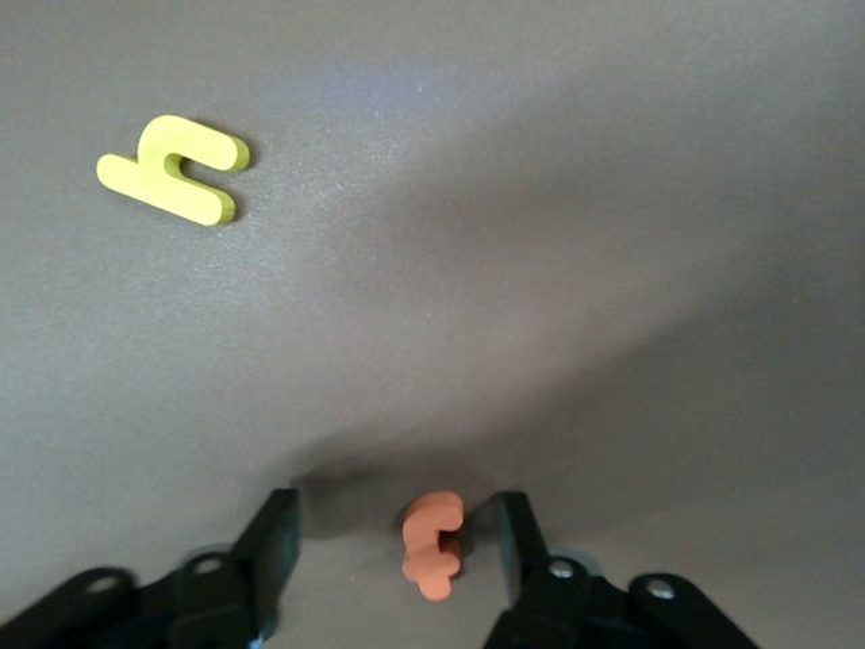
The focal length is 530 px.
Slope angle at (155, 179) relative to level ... 0 deg
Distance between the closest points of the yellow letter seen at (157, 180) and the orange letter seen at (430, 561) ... 0.092 m
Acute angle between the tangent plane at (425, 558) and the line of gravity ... 89 deg
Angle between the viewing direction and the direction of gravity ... 14 deg
